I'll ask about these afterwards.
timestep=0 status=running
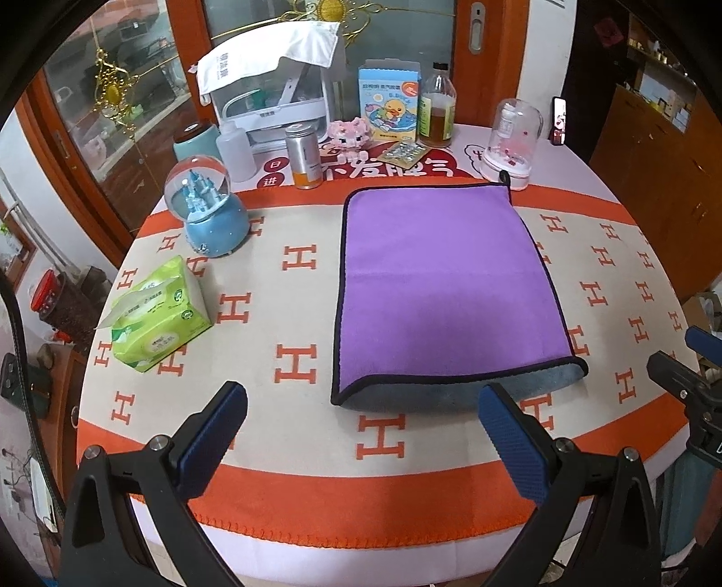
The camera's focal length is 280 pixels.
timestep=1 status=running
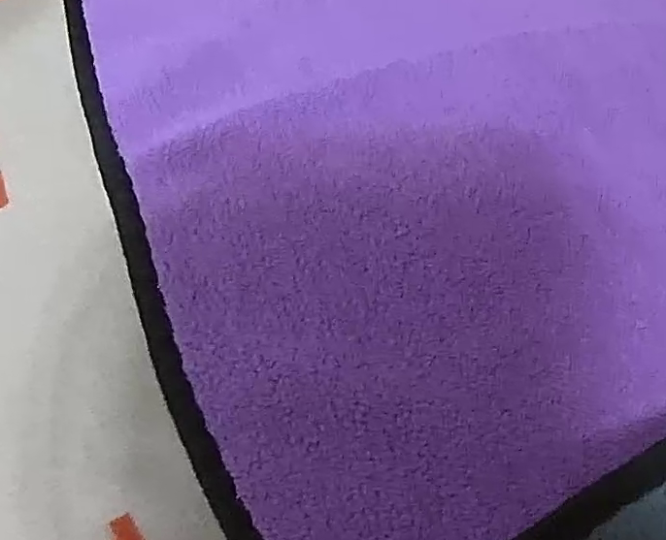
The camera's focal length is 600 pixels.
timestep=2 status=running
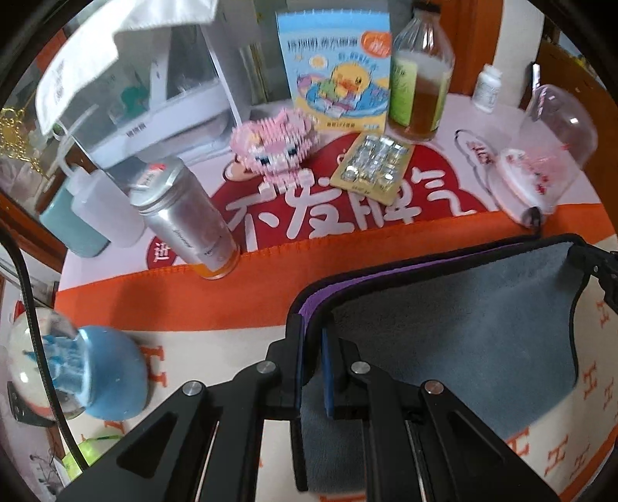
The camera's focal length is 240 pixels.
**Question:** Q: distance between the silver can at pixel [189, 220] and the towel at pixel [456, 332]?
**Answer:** They're about 8.4 inches apart.

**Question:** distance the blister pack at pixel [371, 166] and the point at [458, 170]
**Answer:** Straight line: 4.8 inches.

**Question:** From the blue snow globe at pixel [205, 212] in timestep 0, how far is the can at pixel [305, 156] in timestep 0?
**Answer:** Straight line: 7.1 inches.

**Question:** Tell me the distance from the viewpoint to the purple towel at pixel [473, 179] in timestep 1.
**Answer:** I'd say 6.3 inches.

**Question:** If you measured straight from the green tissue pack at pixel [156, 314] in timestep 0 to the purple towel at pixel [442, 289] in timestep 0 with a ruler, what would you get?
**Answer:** Looks like 13.5 inches.

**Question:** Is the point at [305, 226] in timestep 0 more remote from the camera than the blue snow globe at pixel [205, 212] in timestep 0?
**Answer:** yes

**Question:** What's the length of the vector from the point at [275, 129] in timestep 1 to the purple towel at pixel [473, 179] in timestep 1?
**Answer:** Close to 2.3 inches.

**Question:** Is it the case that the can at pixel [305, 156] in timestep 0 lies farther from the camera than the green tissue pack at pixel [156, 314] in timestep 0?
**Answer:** yes

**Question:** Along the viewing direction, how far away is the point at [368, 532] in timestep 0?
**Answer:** It's 7.7 inches away.

